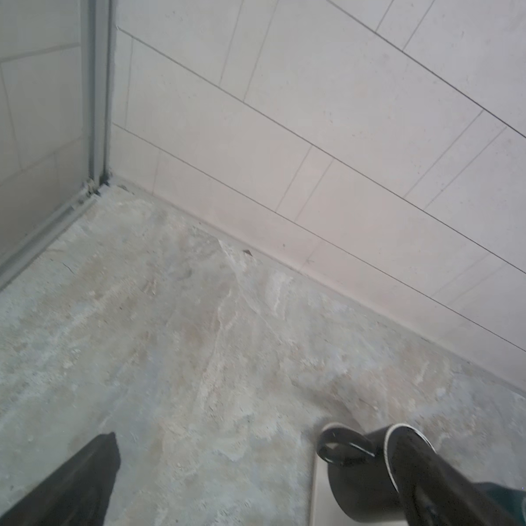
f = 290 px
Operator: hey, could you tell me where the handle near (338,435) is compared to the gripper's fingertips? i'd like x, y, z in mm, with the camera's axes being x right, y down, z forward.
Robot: (89, 104, 219)
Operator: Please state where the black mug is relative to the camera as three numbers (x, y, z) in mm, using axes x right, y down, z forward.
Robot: (108, 175, 315)
